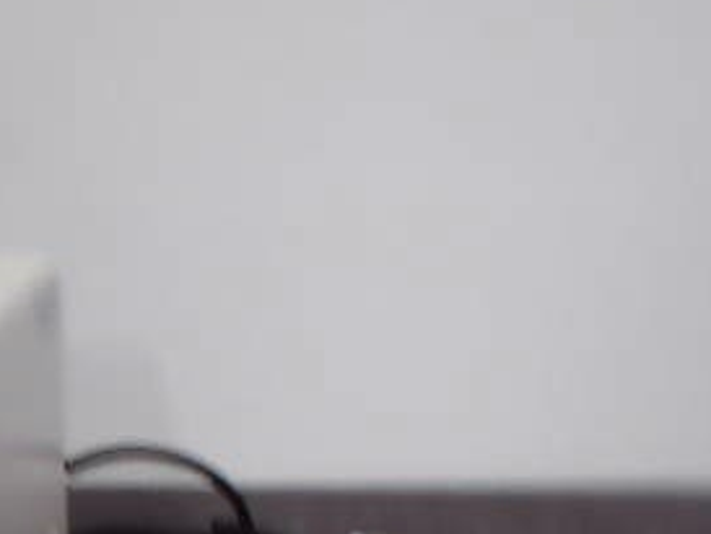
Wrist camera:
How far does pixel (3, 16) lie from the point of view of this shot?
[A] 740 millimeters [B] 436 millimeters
A
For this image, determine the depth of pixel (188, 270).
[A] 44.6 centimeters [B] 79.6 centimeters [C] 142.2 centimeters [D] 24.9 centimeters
B
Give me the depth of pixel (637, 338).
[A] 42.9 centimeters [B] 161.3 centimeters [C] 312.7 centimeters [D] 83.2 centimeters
D
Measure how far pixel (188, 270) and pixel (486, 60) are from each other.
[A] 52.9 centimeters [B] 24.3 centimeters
B
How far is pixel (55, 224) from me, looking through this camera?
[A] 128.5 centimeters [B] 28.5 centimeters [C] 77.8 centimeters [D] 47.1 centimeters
C
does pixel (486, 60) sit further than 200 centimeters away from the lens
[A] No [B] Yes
A
